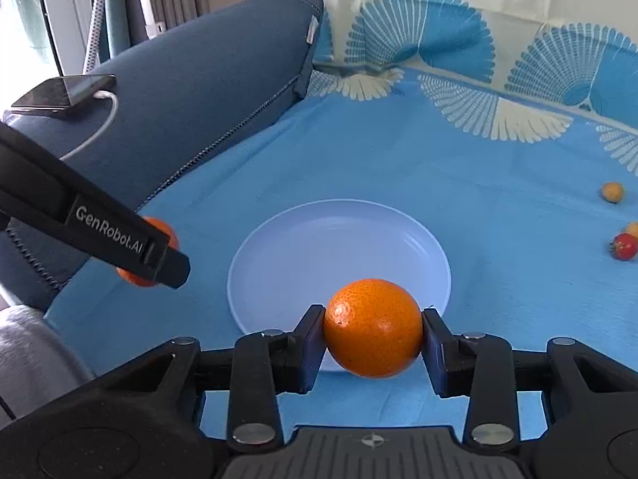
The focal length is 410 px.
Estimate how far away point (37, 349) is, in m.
0.239
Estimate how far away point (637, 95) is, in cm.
54.4
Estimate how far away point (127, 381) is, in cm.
7.1
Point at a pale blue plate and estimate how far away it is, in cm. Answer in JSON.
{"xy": [302, 255], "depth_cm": 38.8}
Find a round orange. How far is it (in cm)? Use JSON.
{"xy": [374, 333], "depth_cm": 11.8}
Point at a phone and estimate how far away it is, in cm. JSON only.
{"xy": [55, 96], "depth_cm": 33.3}
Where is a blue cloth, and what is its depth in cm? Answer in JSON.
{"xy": [524, 228], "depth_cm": 42.5}
